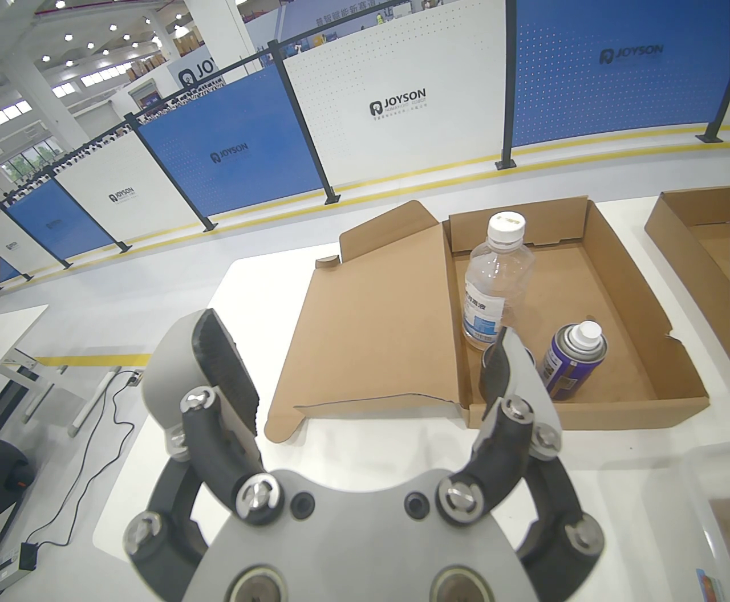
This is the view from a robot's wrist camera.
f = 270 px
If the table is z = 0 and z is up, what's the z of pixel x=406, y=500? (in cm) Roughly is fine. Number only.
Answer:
28
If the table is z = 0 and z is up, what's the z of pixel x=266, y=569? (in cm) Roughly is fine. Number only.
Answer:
29
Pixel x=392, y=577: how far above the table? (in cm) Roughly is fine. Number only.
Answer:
28
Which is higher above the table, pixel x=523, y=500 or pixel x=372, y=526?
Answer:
pixel x=372, y=526
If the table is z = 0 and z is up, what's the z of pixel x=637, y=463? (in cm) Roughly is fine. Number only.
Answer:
0
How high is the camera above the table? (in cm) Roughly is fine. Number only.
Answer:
35
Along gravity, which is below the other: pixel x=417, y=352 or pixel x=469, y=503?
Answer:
pixel x=417, y=352
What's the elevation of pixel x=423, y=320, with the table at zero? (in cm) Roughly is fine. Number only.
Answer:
6
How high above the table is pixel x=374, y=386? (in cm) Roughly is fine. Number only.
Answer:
4
